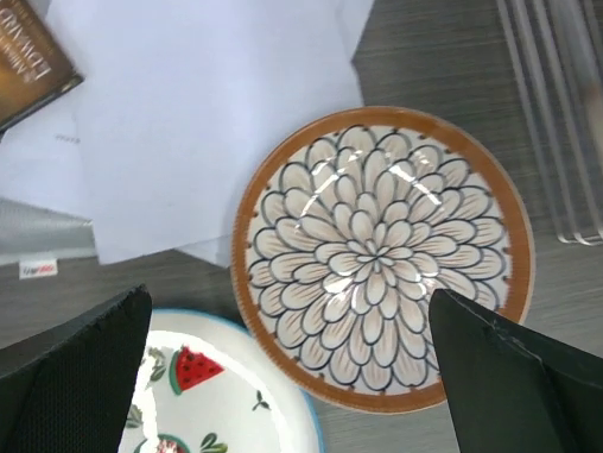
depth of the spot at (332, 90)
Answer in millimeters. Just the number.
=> 352
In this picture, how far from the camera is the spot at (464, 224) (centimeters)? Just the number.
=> 33.8
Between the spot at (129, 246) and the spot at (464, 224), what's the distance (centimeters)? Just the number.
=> 23.5
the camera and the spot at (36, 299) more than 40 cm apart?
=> no
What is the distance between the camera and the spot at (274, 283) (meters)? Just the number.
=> 0.320
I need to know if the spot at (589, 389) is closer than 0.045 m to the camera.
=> no
